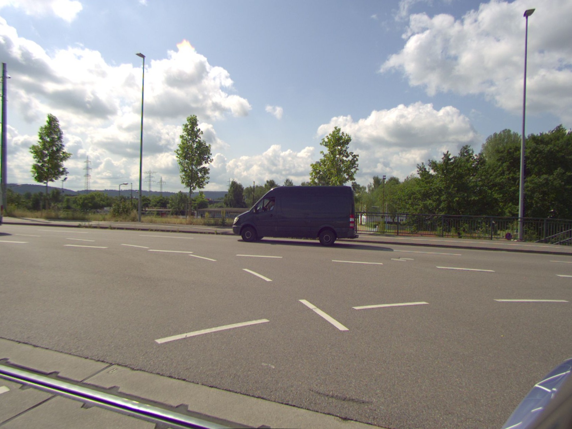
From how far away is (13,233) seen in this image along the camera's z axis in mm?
15283

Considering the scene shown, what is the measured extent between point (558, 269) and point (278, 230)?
9.89m

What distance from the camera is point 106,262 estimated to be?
8.63 m

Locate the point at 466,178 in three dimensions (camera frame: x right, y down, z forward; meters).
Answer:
(23.26, -4.46, 47.73)

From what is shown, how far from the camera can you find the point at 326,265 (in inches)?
387

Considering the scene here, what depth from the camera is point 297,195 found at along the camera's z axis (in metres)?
16.2

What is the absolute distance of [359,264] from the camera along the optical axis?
34.1 feet

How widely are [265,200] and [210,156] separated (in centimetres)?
1109

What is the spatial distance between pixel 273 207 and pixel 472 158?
3978 centimetres

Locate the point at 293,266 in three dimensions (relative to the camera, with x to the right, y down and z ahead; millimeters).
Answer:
(187, 1307, 9274)

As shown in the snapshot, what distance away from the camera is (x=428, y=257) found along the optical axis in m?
12.8

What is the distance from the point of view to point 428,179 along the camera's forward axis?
47.1 m

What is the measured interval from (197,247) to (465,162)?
130ft

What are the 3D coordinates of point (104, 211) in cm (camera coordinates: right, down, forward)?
(-1420, -20, 2686)

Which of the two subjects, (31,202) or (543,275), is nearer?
(543,275)

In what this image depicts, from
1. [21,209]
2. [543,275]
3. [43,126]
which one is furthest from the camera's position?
[21,209]

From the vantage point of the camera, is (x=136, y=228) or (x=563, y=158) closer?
(x=136, y=228)

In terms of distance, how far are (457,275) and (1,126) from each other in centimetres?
3471

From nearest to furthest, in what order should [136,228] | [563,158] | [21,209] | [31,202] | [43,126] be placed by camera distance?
[136,228]
[43,126]
[31,202]
[21,209]
[563,158]

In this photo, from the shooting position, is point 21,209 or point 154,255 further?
point 21,209

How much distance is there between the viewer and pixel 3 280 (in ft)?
20.4

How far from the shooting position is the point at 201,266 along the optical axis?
8.76 metres

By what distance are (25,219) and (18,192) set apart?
1112cm
